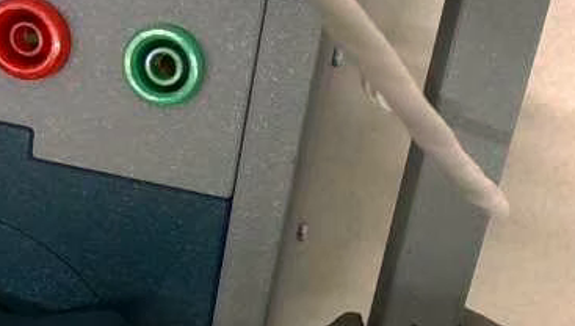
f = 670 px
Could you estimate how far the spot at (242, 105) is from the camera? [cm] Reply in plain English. The spot at (242, 105) has a depth from the camera of 12 centimeters.
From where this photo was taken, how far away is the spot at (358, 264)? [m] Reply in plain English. Along the camera's viewing axis, the spot at (358, 264) is 0.22 meters out.
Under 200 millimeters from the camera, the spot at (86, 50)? Yes
